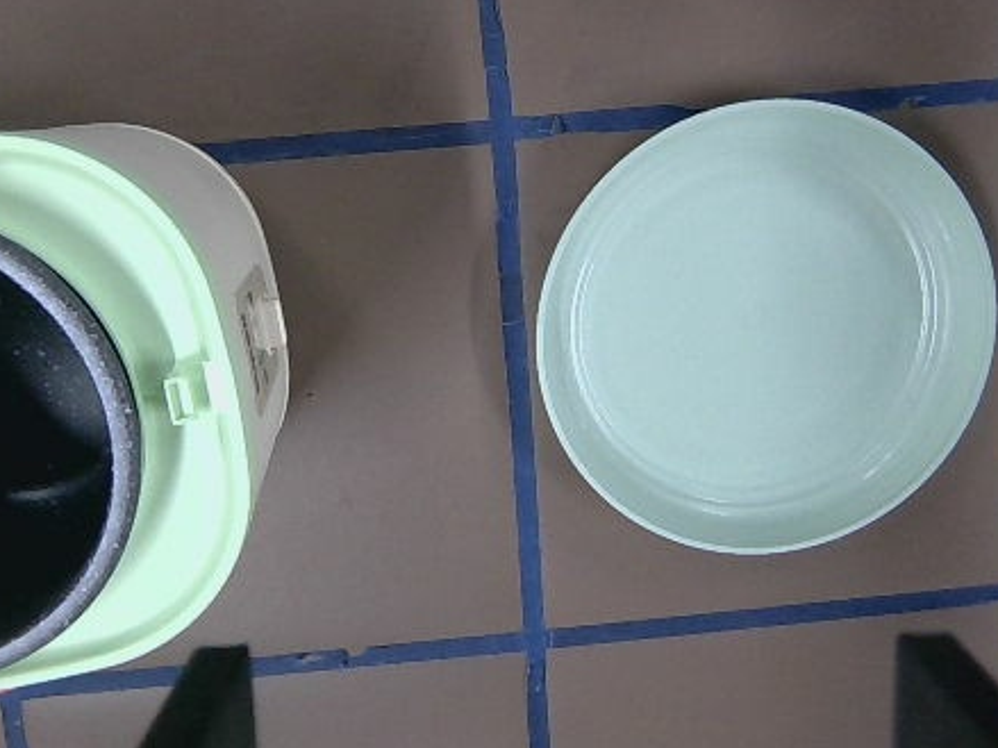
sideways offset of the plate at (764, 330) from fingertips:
right: 109 mm
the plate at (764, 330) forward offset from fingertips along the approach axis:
307 mm
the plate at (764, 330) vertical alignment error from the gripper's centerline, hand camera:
up: 7 mm
